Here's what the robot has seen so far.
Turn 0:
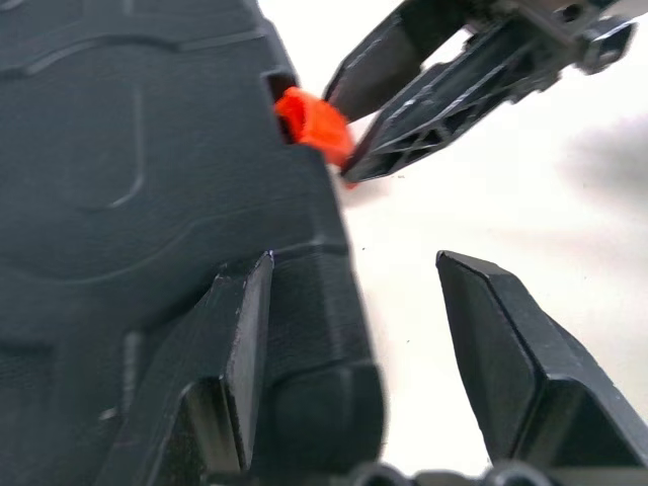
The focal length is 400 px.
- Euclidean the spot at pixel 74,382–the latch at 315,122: 9.9 centimetres
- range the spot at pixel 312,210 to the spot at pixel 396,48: 8.7 centimetres
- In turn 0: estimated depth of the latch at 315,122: 13.2 centimetres
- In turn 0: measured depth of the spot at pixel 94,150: 12.2 centimetres
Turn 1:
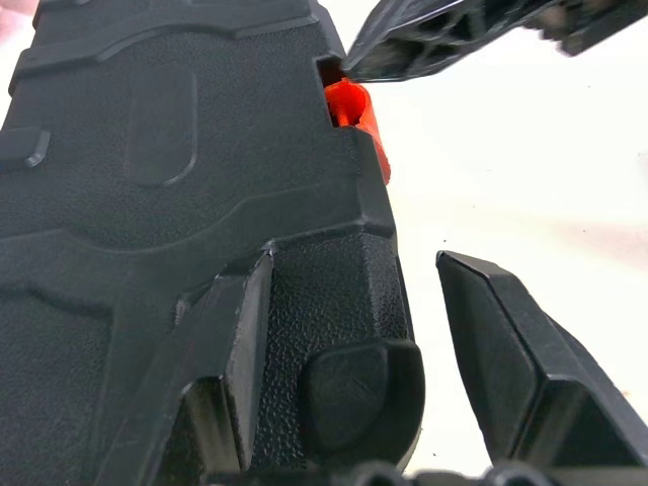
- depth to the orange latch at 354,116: 13.8 centimetres
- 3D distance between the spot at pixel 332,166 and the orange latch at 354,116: 2.8 centimetres
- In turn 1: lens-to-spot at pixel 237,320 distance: 7.1 centimetres
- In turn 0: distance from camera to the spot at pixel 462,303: 9.1 centimetres
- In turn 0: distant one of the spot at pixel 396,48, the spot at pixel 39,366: the spot at pixel 396,48
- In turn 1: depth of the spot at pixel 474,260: 9.1 centimetres
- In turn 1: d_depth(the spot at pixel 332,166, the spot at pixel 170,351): 5.5 centimetres
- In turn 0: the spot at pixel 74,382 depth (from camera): 8.8 centimetres
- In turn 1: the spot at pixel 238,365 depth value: 6.7 centimetres
